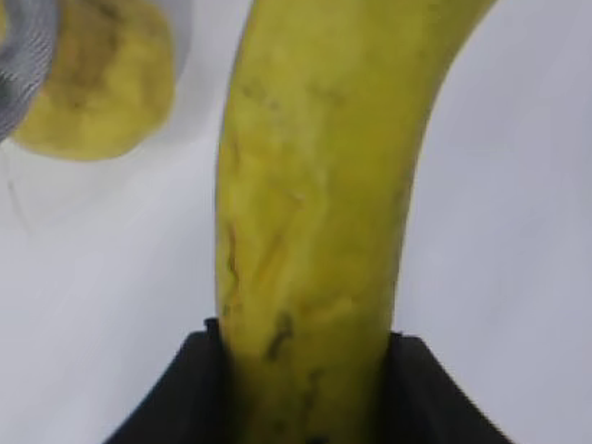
[request] i need the depth for the long curved yellow banana at (313, 201)
[reply] ~96 millimetres.
[request] What's the distance to the spot at pixel (355, 152) from the camera position?
[reply] ~96 millimetres.
[request] What is the distance between the camera and the spot at pixel (13, 163)?
[reply] ~291 millimetres.
[request] Estimate the camera's range to the spot at pixel (522, 267).
[reply] ~355 millimetres.
[request] is the spot at pixel (363, 342) behind the spot at pixel (499, 242) depth-wise
(yes/no)
[reply] No.
[request] Tell me the distance between the camera and the spot at pixel (190, 401).
[reply] ~92 millimetres.
[request] Can you tell if the spot at pixel (238, 402) is more than 44 millimetres away from the camera? (yes/no)
[reply] Yes.
[request] Measure how far the long curved yellow banana at (313, 201) and the spot at pixel (499, 242) are from each other.
[reply] ~273 millimetres.
